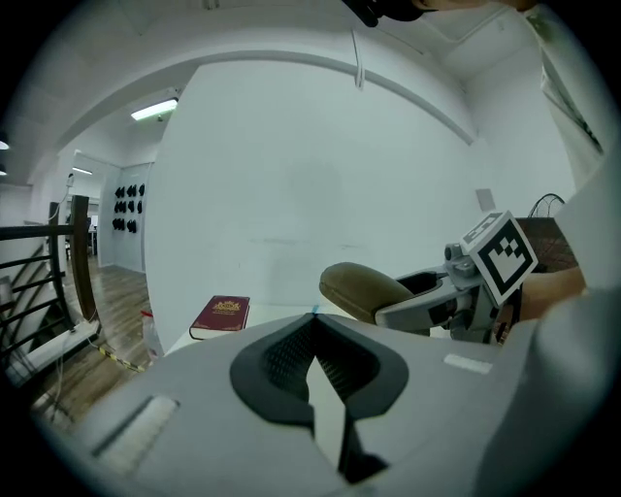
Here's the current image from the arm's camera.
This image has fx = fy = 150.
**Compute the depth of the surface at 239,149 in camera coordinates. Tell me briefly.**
Somewhere near 52.0 centimetres.

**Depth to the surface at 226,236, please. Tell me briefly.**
Roughly 54.7 centimetres from the viewpoint.

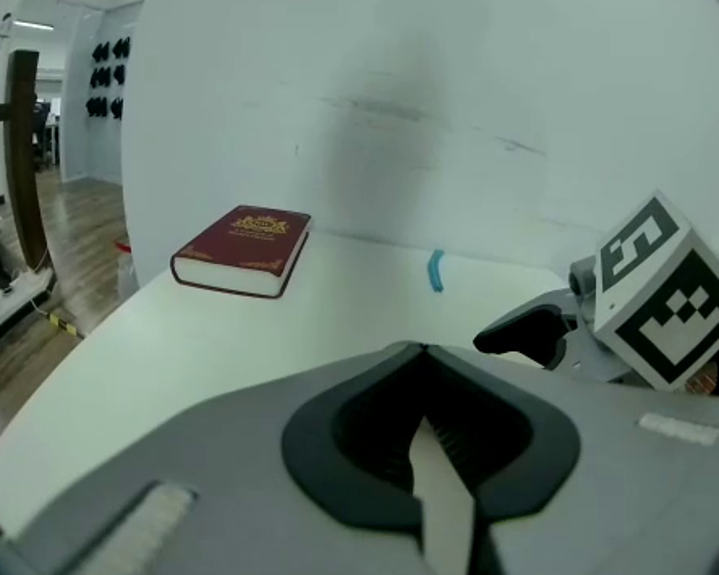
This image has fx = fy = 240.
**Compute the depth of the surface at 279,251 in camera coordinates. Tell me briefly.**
Somewhere near 35.5 centimetres.

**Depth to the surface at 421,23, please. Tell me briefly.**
Roughly 27.5 centimetres from the viewpoint.

